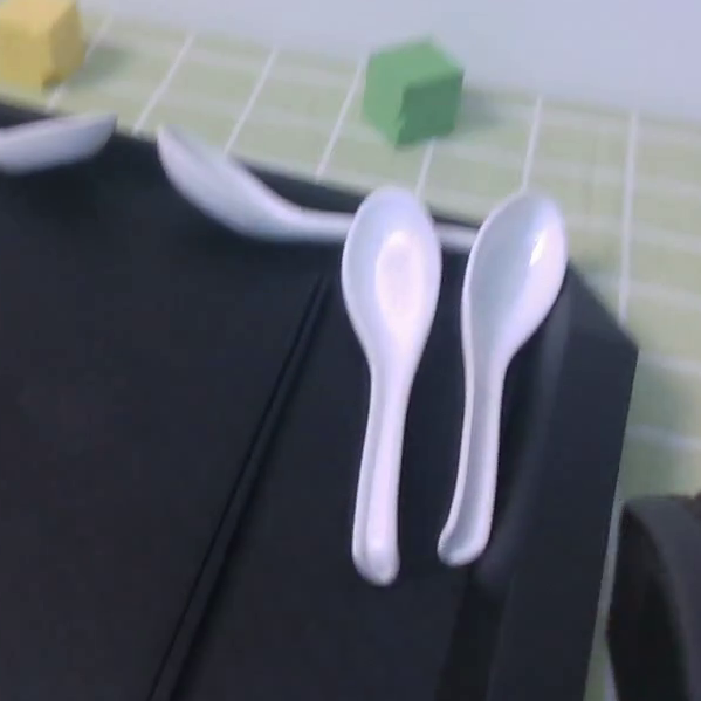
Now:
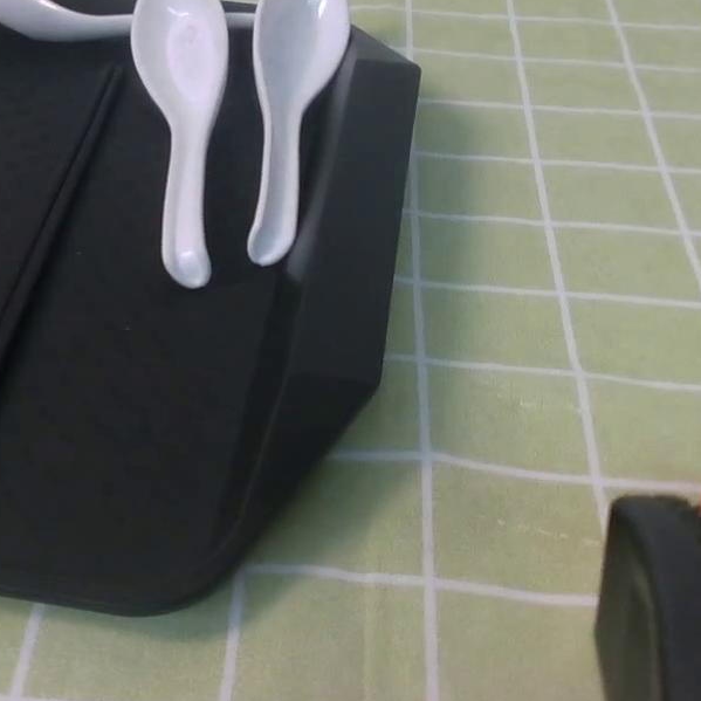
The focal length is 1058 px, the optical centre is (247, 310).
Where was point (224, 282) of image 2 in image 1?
[411, 576]
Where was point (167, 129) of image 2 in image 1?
[368, 373]
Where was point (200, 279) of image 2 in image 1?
[387, 575]
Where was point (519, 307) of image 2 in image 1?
out of view
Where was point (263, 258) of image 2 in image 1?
[454, 556]
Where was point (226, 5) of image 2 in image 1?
[438, 222]
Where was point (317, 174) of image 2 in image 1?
[518, 463]
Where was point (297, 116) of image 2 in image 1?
[501, 372]
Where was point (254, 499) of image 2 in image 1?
out of view
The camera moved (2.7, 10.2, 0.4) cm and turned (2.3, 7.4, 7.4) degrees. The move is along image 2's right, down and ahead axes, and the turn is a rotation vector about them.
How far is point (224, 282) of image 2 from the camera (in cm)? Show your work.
In image 1: (411, 576)
Lens distortion: small
Without the rotation = (411, 576) rotated by (-2.3, -7.4, -7.4) degrees = (310, 603)
Shift in y = 603 - 282 = 321 px
Pixels from centre = 603 - 310 = 293 px
Depth = (focal length * move down - pixels from centre * move ahead) / shift = (1058 * 10.2 - 293 * 0.4) / 321 = (10791.6 - 117.2) / 321 = 10674.4 / 321 = 33.3 cm
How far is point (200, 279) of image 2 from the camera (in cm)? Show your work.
In image 1: (387, 575)
Lens distortion: small
Without the rotation = (387, 575) rotated by (-2.3, -7.4, -7.4) degrees = (286, 606)
Shift in y = 606 - 279 = 327 px
Pixels from centre = 606 - 310 = 296 px
Depth = (focal length * move down - pixels from centre * move ahead) / shift = (1058 * 10.2 - 296 * 0.4) / 327 = (10791.6 - 118.4) / 327 = 10673.2 / 327 = 32.6 cm
